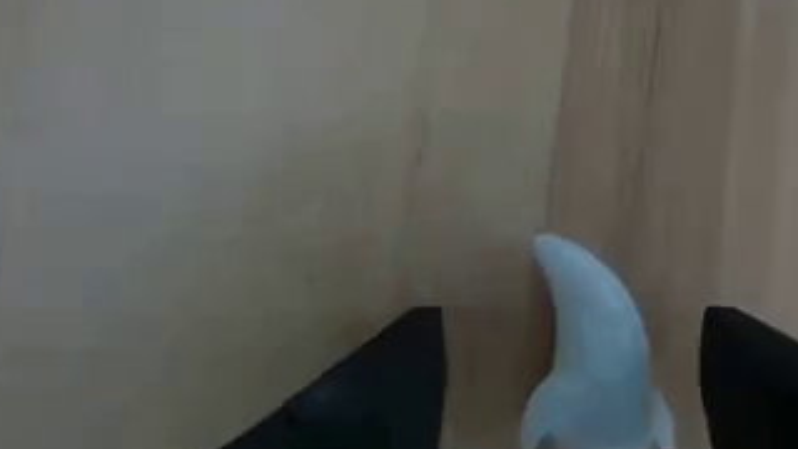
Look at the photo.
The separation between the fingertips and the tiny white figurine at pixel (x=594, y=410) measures 0.01 m.
